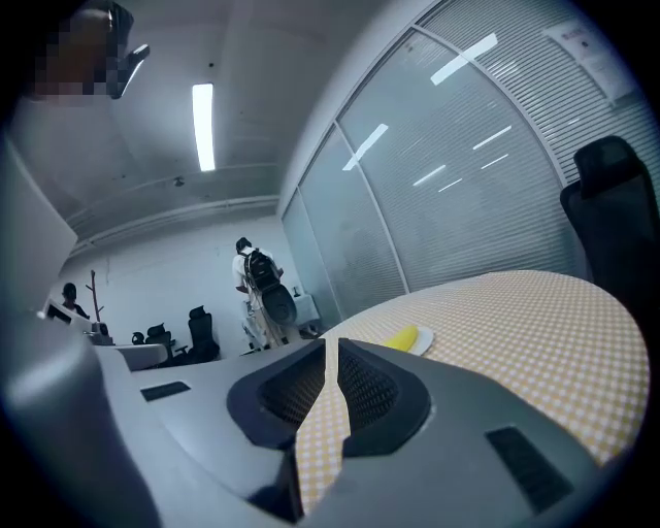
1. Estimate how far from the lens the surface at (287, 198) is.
8.1 ft.
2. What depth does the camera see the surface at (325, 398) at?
0.9 ft.
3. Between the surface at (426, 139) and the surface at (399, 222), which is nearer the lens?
The surface at (426, 139).
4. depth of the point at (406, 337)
1.2 ft.
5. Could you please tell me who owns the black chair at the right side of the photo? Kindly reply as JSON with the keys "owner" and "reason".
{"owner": null, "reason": "The photo does not show who owns the chair, so I can't tell."}
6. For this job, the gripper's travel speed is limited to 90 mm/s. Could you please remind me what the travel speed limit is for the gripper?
It is 90 mm/s.
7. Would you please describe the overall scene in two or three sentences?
This is a wide-angle view of an indoor office-like room, with a grey gripper in the foreground and a table with a checked yellow and white surface beside it. Glass panels with blinds run along the right side, and black chairs are visible at the right and towards the back. A person in a dark cap and a white top, with something black on their back, stands near the far wall.
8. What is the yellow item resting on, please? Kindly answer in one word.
Plate
